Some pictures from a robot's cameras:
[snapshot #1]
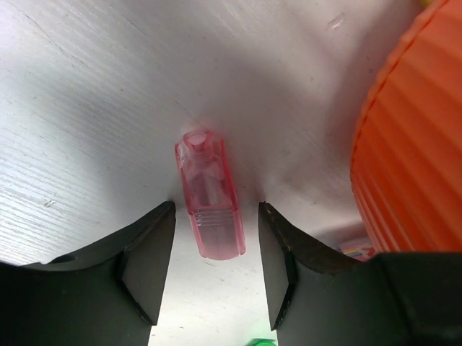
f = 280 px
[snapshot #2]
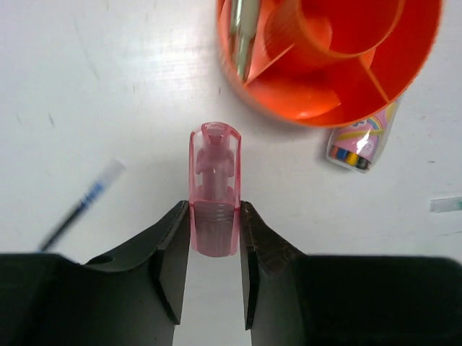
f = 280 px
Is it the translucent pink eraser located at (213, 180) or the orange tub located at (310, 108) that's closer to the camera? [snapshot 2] the translucent pink eraser
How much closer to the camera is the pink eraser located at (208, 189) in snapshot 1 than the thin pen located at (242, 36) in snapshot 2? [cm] 9.6cm
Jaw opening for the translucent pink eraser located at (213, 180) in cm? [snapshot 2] 2.6cm
